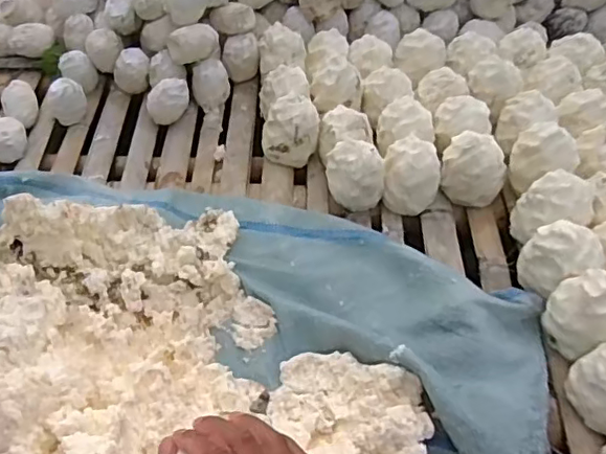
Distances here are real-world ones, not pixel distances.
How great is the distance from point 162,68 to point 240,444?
72.9 centimetres

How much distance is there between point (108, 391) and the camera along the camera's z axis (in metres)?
0.63

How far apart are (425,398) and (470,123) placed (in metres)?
0.43

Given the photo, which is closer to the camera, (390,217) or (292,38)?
(390,217)

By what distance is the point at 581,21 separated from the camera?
1.16 m

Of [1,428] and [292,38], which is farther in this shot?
[292,38]

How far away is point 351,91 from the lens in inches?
37.99

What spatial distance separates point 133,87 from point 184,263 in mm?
412

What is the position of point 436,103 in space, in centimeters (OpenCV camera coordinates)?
(20.7, -20.0, 97.6)

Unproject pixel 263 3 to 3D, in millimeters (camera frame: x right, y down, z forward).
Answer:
(-76, -411, 1060)

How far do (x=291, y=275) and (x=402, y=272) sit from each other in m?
0.15

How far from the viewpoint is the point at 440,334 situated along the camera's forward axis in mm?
777

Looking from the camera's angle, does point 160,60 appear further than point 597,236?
Yes

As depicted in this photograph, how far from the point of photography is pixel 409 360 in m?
0.71

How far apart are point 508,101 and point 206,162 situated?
48.2 cm

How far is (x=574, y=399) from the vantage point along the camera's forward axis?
736 mm

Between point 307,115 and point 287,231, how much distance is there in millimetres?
182

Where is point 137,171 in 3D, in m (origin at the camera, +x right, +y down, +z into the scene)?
(-0.277, -0.094, 0.940)

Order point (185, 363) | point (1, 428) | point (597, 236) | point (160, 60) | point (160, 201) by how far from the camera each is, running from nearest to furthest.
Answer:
1. point (1, 428)
2. point (185, 363)
3. point (597, 236)
4. point (160, 201)
5. point (160, 60)

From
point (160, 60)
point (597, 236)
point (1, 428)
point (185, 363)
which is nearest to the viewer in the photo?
point (1, 428)

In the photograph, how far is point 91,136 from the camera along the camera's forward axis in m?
0.99

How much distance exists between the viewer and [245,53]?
3.354 feet

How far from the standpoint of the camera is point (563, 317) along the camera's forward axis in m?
0.75
